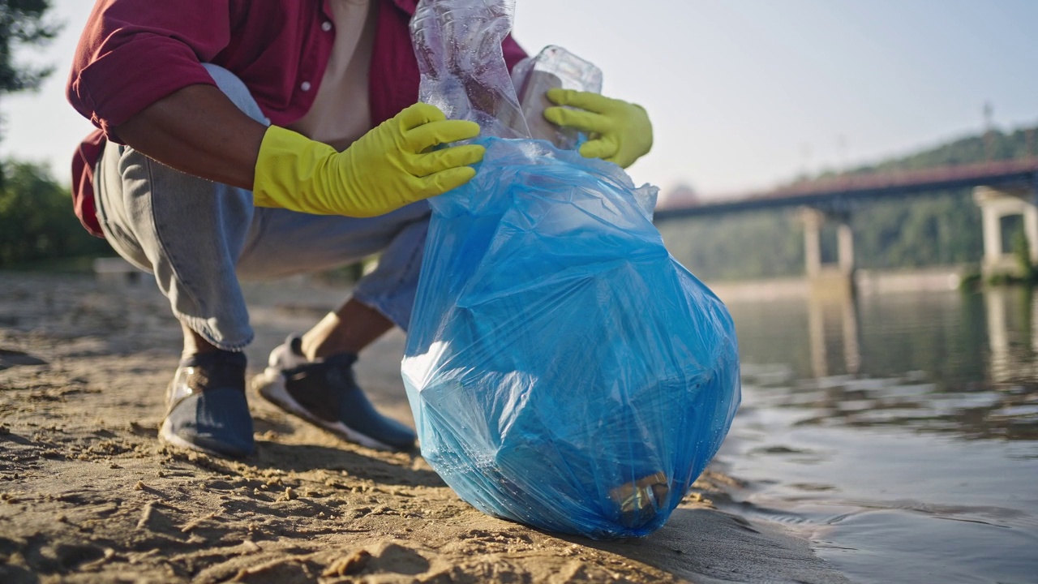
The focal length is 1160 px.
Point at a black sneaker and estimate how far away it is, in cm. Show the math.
Location: (329, 398)
Opposite edges: (271, 362), (412, 446)
Span in the image = sqrt((412 - 271)^2 + (446 - 362)^2) = 164 px
True span ≈ 22.4 cm
Distance from the camera = focal length * true span / span in the image = 1160 * 22.4 / 164 = 158.4 cm
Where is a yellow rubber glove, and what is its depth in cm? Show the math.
Location: (366, 165)
Opposite edges: (252, 186), (482, 148)
Span in the image = sqrt((482 - 252)^2 + (186 - 148)^2) = 233 px
True span ≈ 24.3 cm
Distance from the camera = focal length * true span / span in the image = 1160 * 24.3 / 233 = 121.0 cm
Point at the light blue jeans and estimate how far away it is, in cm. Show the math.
Location: (244, 239)
Opposite edges: (97, 208), (415, 273)
Span in the image = sqrt((415 - 97)^2 + (273 - 208)^2) = 325 px
True span ≈ 39.2 cm
Distance from the camera = focal length * true span / span in the image = 1160 * 39.2 / 325 = 139.9 cm
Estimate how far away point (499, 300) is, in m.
1.093
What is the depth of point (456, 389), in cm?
109.9
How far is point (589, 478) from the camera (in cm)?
107.3
